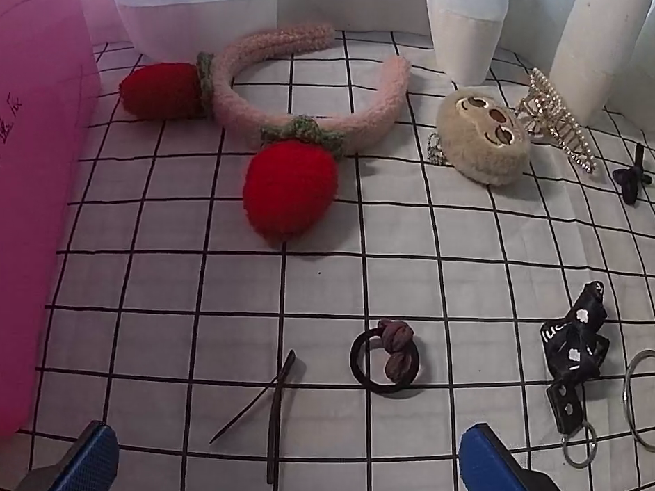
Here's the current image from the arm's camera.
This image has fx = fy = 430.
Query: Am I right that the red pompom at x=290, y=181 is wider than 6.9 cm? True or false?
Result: false
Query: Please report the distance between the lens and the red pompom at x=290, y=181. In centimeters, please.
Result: roughly 22.8 cm
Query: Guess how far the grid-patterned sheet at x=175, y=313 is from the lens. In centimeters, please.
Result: roughly 23.7 cm
